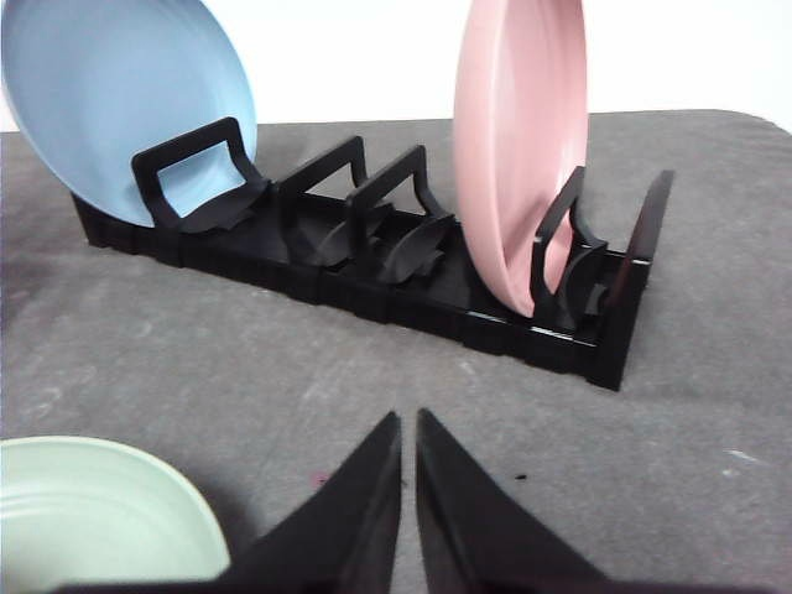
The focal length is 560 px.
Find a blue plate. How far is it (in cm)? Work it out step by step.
Location: (108, 79)
Endpoints: (14, 113), (254, 113)
Size in the image = 254 - 14 = 240 px
True size ≈ 18.8 cm
Distance = focal length × true size / size in the image = 560 × 18.8 / 240 = 43.9 cm
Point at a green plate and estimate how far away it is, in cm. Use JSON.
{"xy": [94, 510], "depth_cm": 22.9}
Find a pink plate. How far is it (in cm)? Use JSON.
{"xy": [521, 114], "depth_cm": 33.6}
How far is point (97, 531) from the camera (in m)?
0.224
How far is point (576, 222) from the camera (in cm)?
37.0
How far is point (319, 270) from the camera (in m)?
0.358
